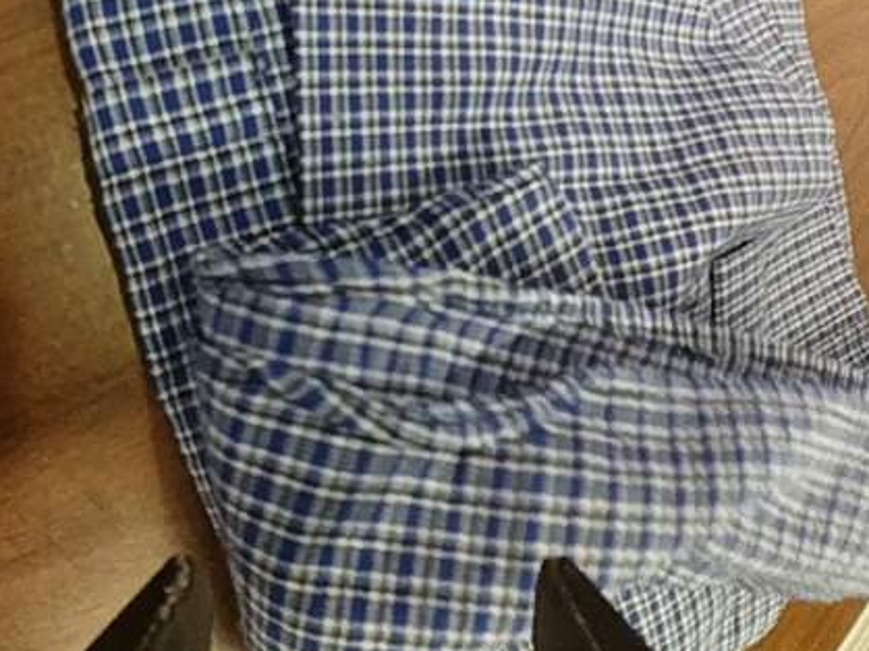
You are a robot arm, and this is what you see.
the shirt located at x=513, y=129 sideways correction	right: 3cm
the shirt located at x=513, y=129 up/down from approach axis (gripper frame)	up: 4cm
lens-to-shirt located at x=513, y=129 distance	17cm
